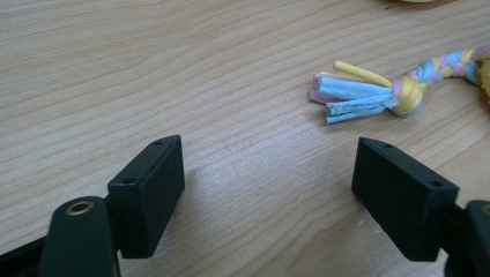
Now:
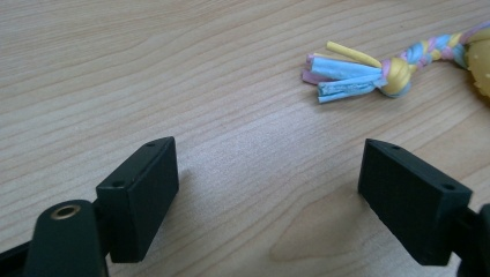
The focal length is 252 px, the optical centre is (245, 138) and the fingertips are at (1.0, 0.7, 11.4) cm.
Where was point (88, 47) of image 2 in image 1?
[90, 66]
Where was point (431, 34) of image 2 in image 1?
[441, 49]
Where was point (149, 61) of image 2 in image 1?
[152, 80]
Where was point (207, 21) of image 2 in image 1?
[211, 38]
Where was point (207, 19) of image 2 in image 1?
[211, 36]
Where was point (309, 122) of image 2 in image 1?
[316, 144]
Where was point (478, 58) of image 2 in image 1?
out of view
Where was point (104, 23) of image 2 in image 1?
[107, 41]
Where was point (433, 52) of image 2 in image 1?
[445, 69]
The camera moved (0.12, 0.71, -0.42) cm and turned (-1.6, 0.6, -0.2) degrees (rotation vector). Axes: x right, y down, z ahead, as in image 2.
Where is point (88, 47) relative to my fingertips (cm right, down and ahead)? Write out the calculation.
Match in image 1: (90, 66)
Lens distortion: small
Without the rotation = (90, 66) rotated by (1.6, -0.6, 0.2) degrees = (85, 57)
Disparity in y = 57 − 47 = 10 px
Pixels from centre = 57 − 138 = -81 px
Depth = (focal length × move down − pixels from centre × move ahead) / disparity = (252 × 0.71 − (-81) × (-0.42)) / 10 = (178.92 − 34.02) / 10 = 144.9 / 10 = 14.5 cm
Right of the camera = (x − centre x) × depth / focal length = (88 − 245) × 14.5 / 252 = -9.0 cm
Down from the camera = (y − centre y) × depth / focal length = (47 − 138) × 14.5 / 252 = -5.2 cm
Offset = (right, down, depth) − fingertips = (-9.0, -5.2, 14.5) − (1.0, 0.7, 11.4) = (-10.0, -5.9, 3.1) cm
Would the fingertips close on that exact spot? no
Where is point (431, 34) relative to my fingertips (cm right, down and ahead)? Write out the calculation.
Match in image 1: (441, 49)
Lens distortion: small
Without the rotation = (441, 49) rotated by (1.6, -0.6, 0.2) degrees = (439, 42)
Disparity in x = 439 − 431 = 8 px, too small to triangulate
Estimated depth ≈ 15.2 cm
Right of the camera ≈ 11.4 cm
Down from the camera ≈ -6.4 cm
Offset = (right, down, depth) − fingertips = (11.4, -6.4, 15.2) − (1.0, 0.7, 11.4) = (10.4, -7.1, 3.8) cm
Would the fingertips close on that exact spot? no
